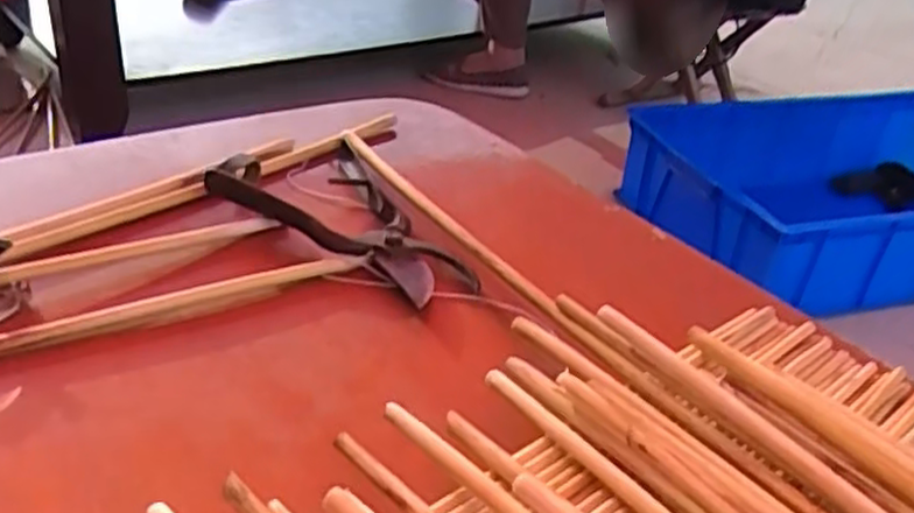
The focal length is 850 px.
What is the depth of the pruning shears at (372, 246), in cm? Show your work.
Opposite edges: (231, 157), (479, 293)
True span across the view: about 18.4 cm
Apparent span = sqrt((479 - 231)^2 + (293 - 157)^2) = 283 px
Distance = focal length * true span / apparent span = 850 * 18.4 / 283 = 55.3 cm
